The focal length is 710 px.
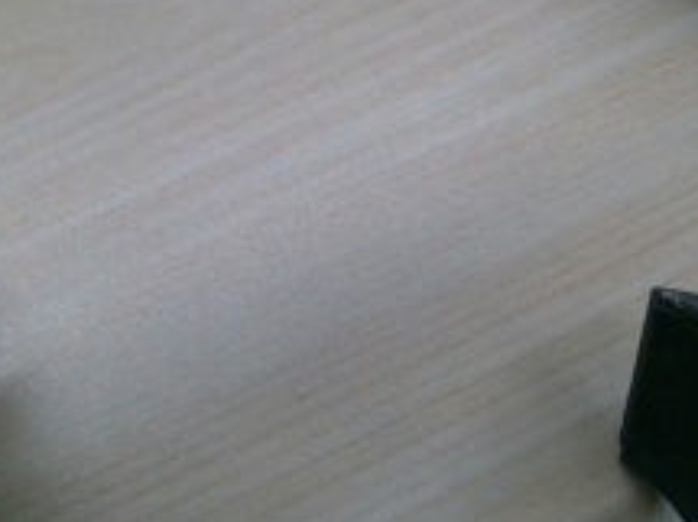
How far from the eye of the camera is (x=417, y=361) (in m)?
0.107

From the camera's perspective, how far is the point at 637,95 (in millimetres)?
138

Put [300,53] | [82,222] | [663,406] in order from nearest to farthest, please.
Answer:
[663,406], [82,222], [300,53]

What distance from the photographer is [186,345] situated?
10.3 cm

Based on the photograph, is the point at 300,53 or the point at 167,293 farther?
the point at 300,53

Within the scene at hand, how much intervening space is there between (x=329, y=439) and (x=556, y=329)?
0.128ft

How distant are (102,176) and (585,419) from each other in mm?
84

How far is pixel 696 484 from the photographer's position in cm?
8.4

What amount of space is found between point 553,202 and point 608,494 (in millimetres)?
47

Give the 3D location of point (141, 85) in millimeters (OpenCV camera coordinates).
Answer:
(-38, -32, 124)

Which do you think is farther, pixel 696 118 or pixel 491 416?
pixel 696 118

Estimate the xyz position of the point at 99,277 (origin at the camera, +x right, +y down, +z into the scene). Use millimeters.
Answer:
(-39, 3, 105)

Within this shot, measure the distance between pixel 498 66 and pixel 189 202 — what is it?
63 mm

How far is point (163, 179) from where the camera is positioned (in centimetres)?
11.5

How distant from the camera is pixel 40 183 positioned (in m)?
0.112

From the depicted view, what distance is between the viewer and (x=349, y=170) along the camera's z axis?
12.2 cm

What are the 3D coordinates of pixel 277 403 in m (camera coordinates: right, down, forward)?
(-0.011, 0.021, 0.101)

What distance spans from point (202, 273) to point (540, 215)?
0.056 m

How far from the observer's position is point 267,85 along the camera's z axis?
0.128m

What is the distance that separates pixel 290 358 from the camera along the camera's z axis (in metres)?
0.104

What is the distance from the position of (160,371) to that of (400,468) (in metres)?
0.037

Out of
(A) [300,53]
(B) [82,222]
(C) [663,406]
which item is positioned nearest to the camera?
(C) [663,406]

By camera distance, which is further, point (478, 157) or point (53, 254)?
point (478, 157)
